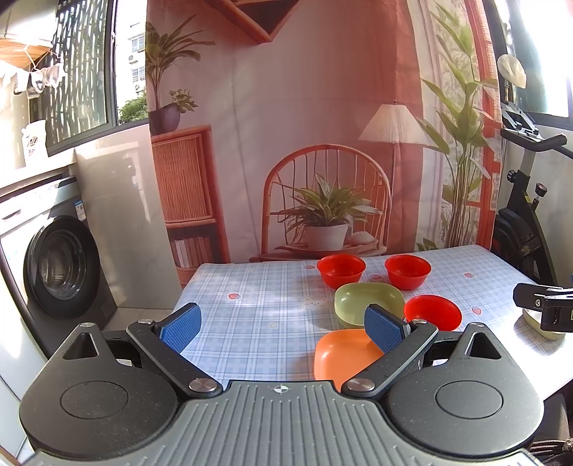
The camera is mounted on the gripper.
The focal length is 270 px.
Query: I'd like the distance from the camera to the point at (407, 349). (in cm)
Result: I'd say 7.5cm.
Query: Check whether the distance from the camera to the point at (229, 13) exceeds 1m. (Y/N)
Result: N
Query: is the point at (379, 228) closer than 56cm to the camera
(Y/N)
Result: N
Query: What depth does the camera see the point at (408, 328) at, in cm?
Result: About 9.7cm.
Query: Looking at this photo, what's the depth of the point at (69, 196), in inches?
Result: That's 40.7in.
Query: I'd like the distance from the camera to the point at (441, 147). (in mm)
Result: The camera is 742mm from the point at (441, 147).
